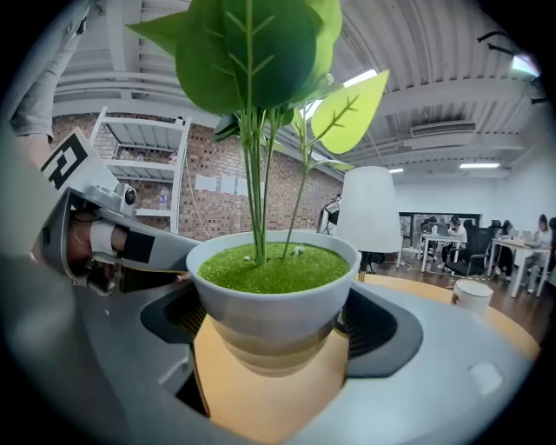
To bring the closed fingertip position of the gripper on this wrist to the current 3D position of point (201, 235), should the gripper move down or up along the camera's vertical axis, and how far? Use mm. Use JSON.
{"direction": "down", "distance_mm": 170}

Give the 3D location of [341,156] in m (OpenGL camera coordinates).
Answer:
(1.733, 1.638, -3.053)

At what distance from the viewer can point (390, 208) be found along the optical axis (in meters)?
0.21

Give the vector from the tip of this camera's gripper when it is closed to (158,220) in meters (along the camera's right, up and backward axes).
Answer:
(-1.479, 0.040, -1.239)

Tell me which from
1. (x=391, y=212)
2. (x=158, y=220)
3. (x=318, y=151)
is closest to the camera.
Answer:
(x=391, y=212)

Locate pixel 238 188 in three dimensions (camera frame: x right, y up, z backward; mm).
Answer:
(-595, 498, -2028)

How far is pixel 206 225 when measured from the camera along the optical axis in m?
1.75

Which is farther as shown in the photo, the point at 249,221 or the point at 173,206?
the point at 249,221

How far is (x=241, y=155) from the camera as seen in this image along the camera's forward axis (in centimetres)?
201.7

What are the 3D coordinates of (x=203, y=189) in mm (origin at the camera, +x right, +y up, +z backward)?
(-1015, 427, -1699)

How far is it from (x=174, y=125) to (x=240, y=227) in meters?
1.60

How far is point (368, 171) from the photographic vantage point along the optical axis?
0.23 meters

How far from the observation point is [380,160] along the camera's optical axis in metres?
3.17

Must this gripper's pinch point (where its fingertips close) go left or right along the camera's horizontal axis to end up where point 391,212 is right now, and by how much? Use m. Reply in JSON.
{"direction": "right", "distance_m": 0.234}

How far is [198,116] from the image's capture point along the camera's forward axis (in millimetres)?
1519

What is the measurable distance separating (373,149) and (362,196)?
3454 millimetres

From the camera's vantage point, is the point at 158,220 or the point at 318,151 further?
the point at 318,151

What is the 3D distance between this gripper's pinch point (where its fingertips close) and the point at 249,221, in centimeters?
211.6

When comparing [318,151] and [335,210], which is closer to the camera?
[335,210]

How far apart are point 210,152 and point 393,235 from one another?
7.128 feet

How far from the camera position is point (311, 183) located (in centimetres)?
313.5

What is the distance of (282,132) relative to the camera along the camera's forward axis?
81.74 inches

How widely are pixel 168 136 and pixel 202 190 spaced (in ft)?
2.74

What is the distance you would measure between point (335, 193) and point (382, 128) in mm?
2281

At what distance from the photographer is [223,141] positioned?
1.81 m

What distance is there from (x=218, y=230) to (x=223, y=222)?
15.2 centimetres

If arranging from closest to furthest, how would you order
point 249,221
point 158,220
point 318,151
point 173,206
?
point 173,206 < point 158,220 < point 249,221 < point 318,151
